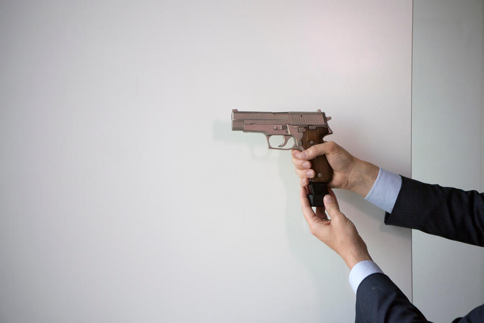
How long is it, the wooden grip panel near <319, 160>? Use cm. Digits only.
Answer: 10.6
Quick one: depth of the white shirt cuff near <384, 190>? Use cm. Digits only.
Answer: 74.0
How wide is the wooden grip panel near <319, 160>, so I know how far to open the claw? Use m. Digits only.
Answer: 0.041
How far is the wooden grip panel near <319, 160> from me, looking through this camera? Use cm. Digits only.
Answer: 72.8
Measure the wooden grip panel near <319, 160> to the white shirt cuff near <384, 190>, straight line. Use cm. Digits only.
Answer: 14.5
